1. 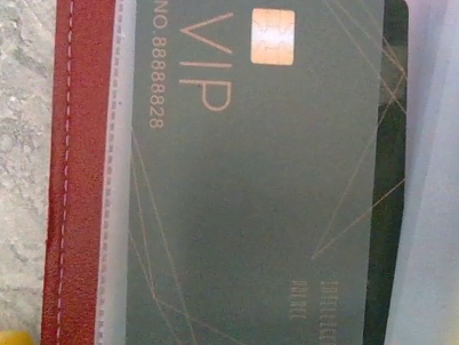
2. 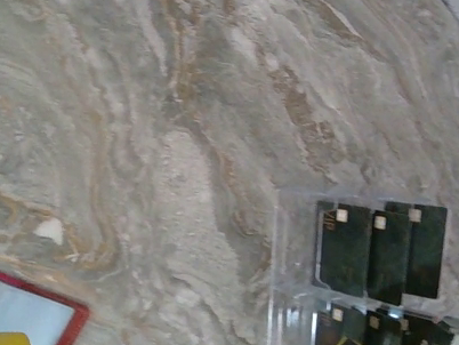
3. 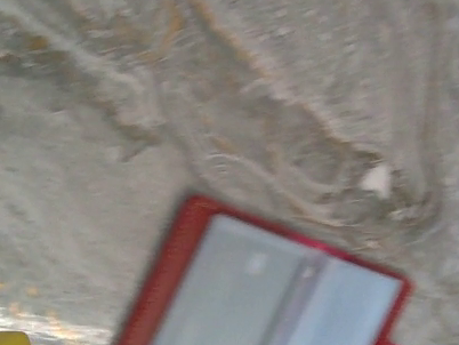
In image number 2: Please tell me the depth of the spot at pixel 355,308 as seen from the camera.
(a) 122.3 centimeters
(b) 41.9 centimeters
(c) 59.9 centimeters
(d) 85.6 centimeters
(b)

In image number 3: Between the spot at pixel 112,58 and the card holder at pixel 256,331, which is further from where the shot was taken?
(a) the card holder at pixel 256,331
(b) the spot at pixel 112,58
(a)

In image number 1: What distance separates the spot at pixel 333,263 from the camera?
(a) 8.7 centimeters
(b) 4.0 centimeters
(a)

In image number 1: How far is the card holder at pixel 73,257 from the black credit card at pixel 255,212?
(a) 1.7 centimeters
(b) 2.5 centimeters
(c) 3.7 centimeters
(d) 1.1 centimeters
(c)

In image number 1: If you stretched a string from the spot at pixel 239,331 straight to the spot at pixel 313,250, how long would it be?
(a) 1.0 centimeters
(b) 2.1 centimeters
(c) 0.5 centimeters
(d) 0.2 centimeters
(b)

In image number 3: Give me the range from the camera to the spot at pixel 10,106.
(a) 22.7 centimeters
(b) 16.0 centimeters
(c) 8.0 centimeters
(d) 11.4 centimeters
(b)

